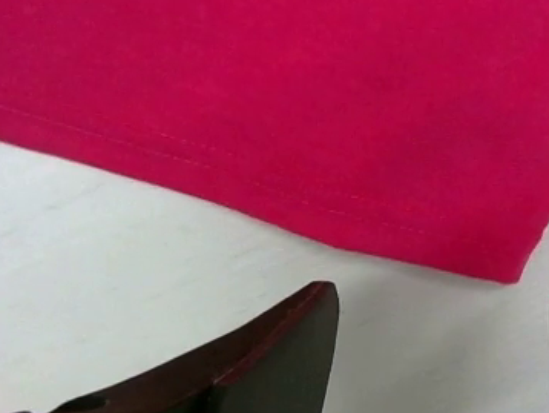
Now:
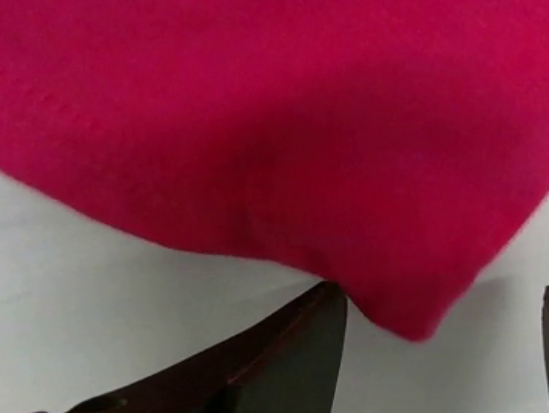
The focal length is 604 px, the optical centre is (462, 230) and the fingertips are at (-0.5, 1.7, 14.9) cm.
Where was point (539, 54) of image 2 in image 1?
[540, 75]
